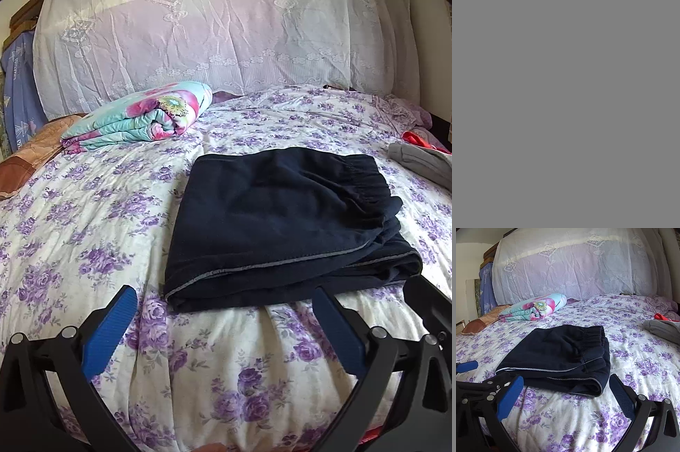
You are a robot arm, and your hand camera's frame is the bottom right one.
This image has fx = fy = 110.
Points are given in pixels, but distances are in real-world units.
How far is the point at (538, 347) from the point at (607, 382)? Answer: approx 19.3 cm
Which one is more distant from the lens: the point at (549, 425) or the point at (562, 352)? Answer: The farther one is the point at (562, 352).
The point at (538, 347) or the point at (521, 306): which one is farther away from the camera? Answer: The point at (521, 306) is farther.
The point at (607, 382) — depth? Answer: About 17.1 cm from the camera.
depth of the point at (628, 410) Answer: Maybe 5.9 cm.
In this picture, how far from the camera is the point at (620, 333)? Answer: The point at (620, 333) sits about 37.6 cm away.
